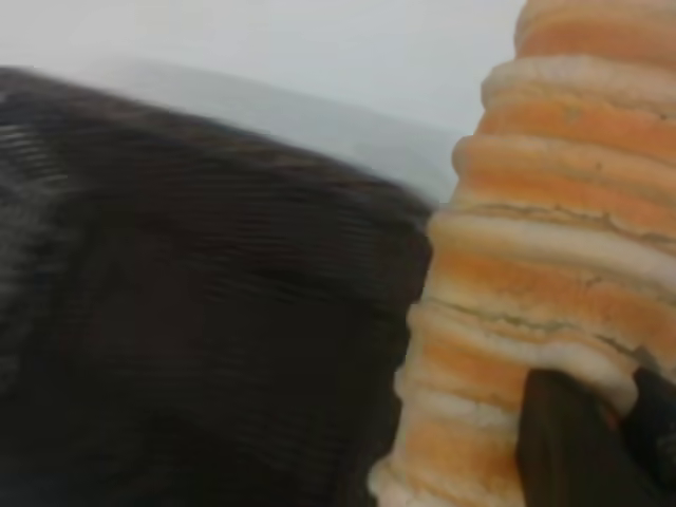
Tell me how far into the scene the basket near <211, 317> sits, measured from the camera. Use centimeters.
I'd say 34.8 centimeters.

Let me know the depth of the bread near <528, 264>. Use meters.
0.134 meters from the camera.

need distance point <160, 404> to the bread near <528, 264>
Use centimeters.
roughly 25.8 centimeters

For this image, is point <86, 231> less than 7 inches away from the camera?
no

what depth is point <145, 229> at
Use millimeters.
Its depth is about 373 millimeters.

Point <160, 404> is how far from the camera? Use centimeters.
It's about 34.2 centimeters away.

